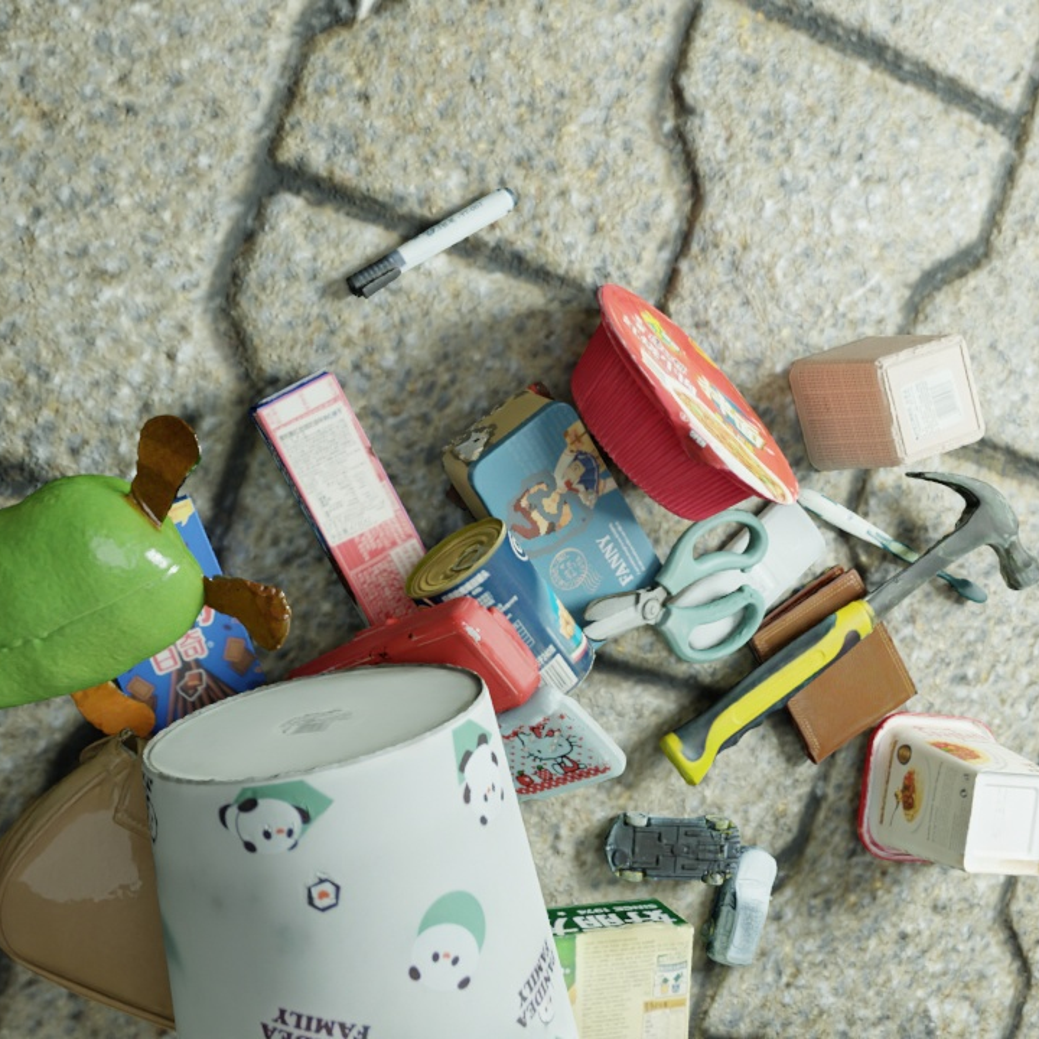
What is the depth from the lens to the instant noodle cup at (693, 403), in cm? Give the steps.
Opposite edges: (605, 284), (786, 504)
Physical size parallel to the image plane ~ 19.1 cm
Apparent size = sqrt((786 - 605)**2 + (504 - 284)**2) = 285 px
Focal length ~ 1320 px
Distance = focal length * physical size / apparent size = 1320 * 19.1 / 285 = 88.5 cm
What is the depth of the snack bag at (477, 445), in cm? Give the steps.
Opposite edges: (542, 382), (472, 515)
Physical size parallel to the image plane ~ 10.4 cm
Apparent size = sqrt((542 - 472)**2 + (515 - 382)**2) = 150 px
Distance = focal length * physical size / apparent size = 1320 * 10.4 / 150 = 91.5 cm
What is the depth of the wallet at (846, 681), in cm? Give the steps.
Opposite edges: (796, 594), (867, 730)
Physical size parallel to the image plane ~ 11.7 cm
Apparent size = sqrt((867 - 796)**2 + (730 - 594)**2) = 153 px
Distance = focal length * physical size / apparent size = 1320 * 11.7 / 153 = 100.9 cm
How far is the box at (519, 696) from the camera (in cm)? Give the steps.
Opposite edges: (360, 632), (624, 771)
Physical size parallel to the image plane ~ 18.8 cm
Apparent size = sqrt((624 - 360)**2 + (771 - 632)**2) = 298 px
Distance = focal length * physical size / apparent size = 1320 * 18.8 / 298 = 83.3 cm
